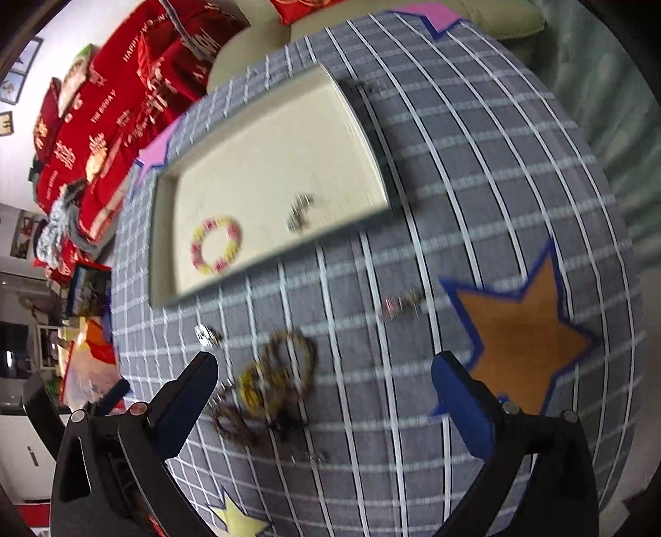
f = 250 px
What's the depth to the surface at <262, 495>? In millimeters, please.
204

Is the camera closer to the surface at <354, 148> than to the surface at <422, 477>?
no

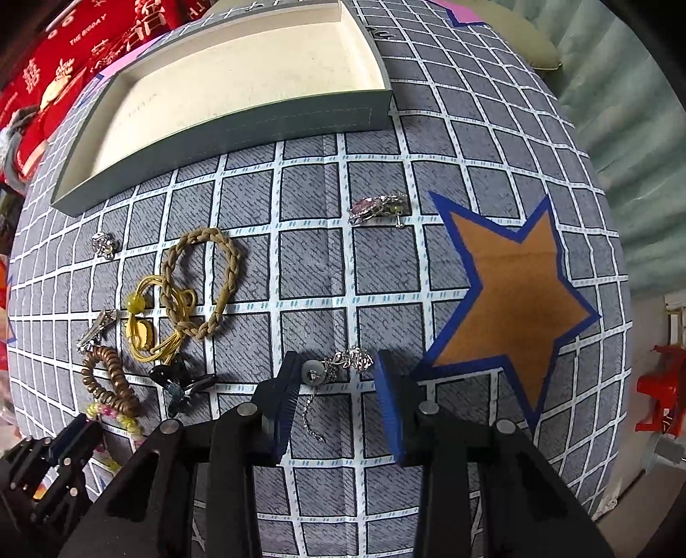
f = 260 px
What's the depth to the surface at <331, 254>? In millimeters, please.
135

